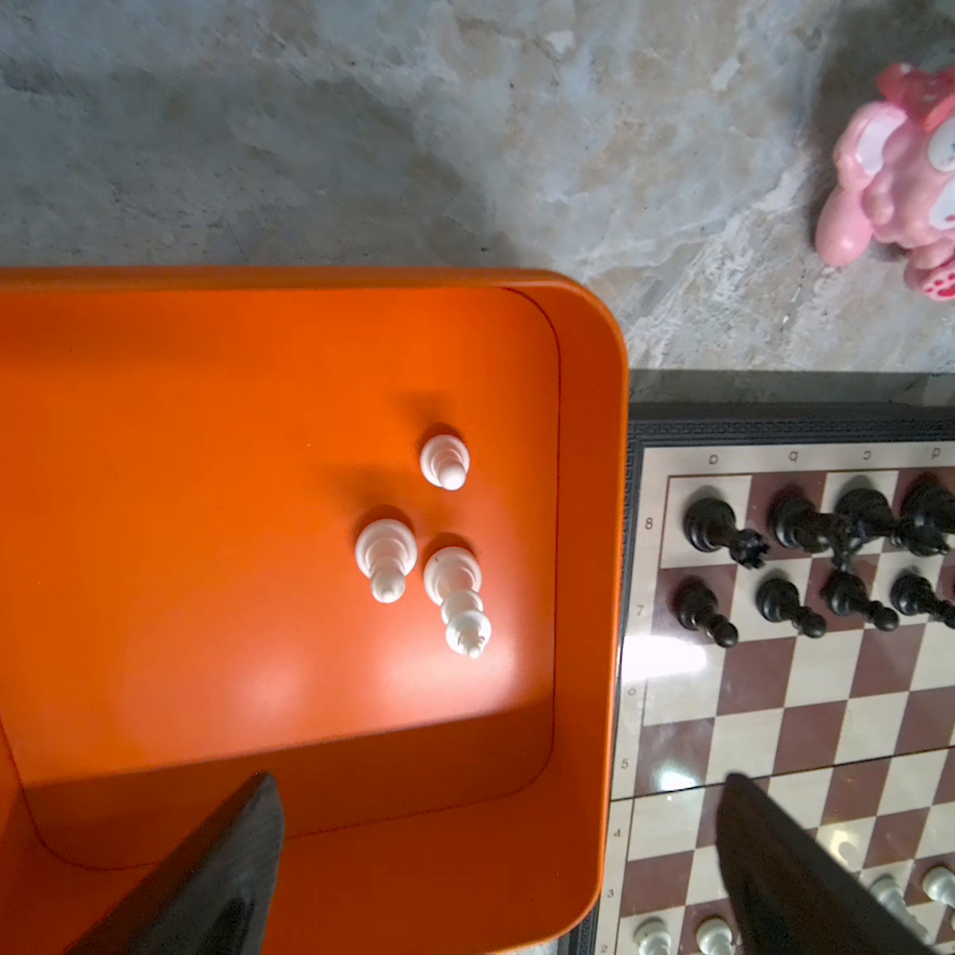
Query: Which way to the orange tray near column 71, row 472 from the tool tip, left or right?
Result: left
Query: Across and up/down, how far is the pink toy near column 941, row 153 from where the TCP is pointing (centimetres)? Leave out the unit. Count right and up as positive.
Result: [12.5, 9.9]
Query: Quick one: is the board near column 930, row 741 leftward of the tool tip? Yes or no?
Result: No.
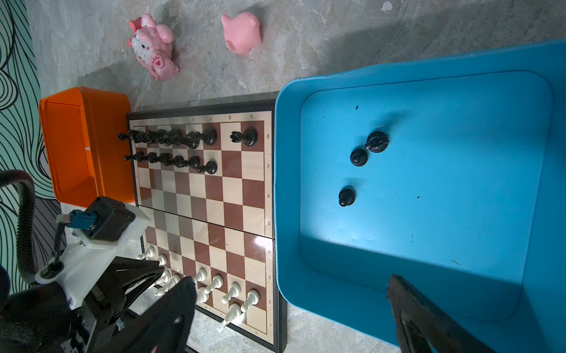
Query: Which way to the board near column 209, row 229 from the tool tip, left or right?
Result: left
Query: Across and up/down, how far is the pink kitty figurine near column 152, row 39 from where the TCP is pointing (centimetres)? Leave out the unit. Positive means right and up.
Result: [-17.0, 11.6]
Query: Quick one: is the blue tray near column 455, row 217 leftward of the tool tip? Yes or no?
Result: No.
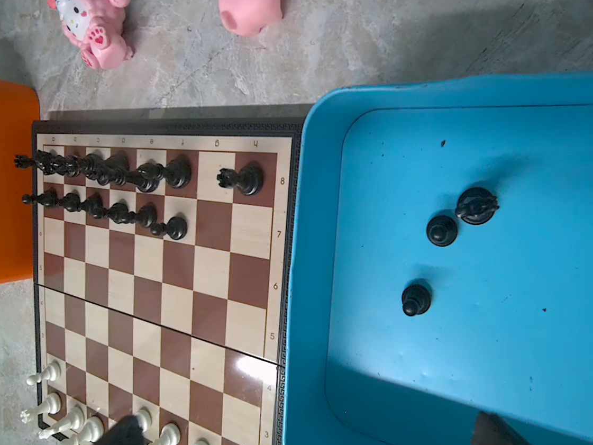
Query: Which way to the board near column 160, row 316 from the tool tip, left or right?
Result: left
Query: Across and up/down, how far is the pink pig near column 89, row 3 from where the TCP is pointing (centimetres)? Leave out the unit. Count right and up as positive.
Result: [-15.3, 10.9]
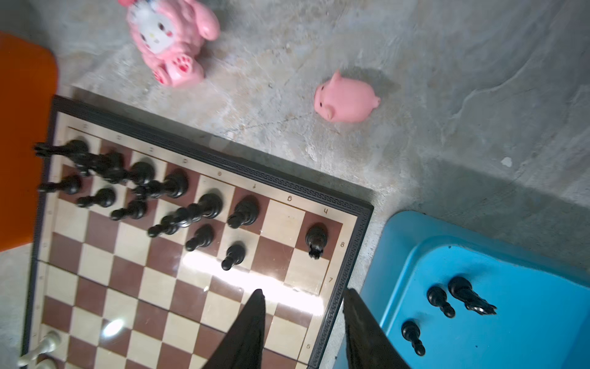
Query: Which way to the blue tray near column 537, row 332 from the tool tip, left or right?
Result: right
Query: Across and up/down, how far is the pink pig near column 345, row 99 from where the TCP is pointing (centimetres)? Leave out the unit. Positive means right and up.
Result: [3.2, 7.0]
